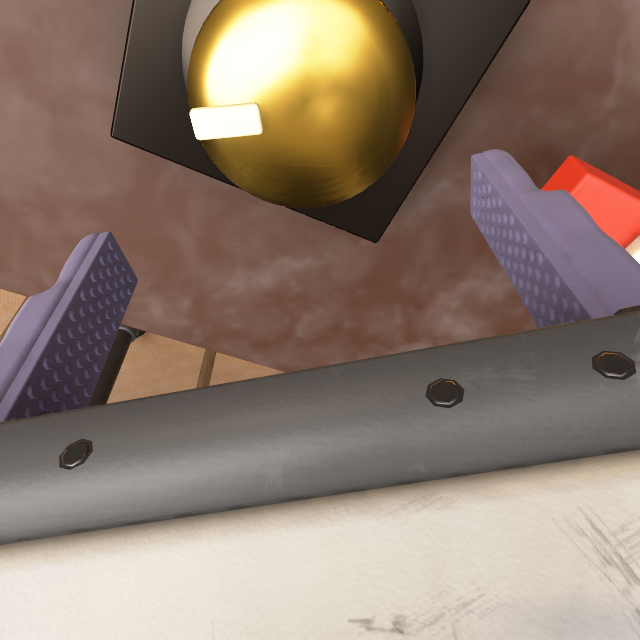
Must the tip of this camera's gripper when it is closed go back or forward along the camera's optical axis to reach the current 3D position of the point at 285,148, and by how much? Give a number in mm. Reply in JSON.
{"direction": "forward", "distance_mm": 47}

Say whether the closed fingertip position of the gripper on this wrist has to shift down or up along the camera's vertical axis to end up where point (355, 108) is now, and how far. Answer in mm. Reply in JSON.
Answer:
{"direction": "up", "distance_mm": 52}

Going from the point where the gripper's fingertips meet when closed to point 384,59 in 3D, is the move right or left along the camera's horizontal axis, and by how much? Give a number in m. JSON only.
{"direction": "right", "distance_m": 0.033}

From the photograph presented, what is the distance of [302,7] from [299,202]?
7.6 cm

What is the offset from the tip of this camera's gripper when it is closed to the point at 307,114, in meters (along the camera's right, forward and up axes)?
(0.004, 0.038, 0.050)

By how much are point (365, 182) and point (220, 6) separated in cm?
8.6

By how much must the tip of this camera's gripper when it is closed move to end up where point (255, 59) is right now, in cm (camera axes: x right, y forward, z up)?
(-1.5, 2.5, 6.5)

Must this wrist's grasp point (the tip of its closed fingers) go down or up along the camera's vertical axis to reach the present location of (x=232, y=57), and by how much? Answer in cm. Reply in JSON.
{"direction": "up", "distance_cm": 6.5}

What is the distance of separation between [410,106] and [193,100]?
0.285 ft

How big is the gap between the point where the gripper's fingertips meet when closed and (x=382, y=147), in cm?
7.1

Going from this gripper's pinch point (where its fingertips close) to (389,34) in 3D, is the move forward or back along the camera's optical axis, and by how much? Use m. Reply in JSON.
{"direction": "forward", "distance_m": 0.024}

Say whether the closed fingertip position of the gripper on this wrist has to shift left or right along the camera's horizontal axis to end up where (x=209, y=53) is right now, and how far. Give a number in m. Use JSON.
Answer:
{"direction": "left", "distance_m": 0.032}

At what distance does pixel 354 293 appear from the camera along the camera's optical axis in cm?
38.2

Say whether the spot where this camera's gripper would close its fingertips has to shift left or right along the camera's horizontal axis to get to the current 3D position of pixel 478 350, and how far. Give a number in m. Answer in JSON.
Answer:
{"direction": "right", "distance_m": 0.030}

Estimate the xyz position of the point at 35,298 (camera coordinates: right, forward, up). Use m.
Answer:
(-0.074, 0.124, 0.006)

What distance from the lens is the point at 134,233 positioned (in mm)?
342

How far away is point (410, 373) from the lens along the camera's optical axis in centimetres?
6.4

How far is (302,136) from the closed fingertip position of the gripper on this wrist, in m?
0.062

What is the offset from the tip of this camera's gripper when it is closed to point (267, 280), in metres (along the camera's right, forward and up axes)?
(-0.032, 0.223, 0.000)

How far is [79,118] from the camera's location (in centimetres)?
28.8
